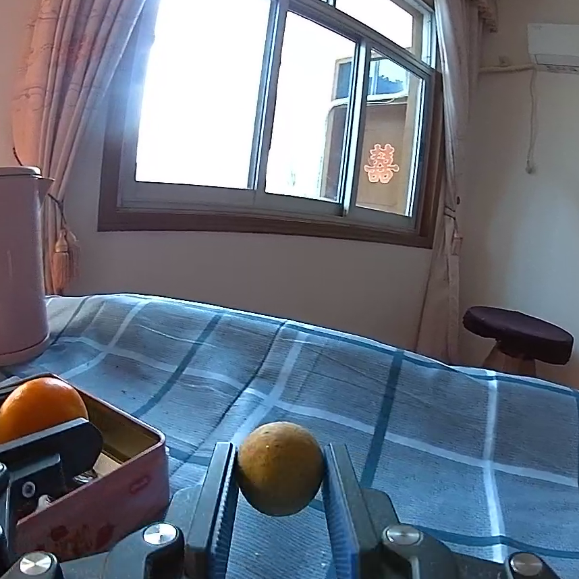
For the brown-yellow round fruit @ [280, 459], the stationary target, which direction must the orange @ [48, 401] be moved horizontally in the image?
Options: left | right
right
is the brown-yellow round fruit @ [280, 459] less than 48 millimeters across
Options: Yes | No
Yes
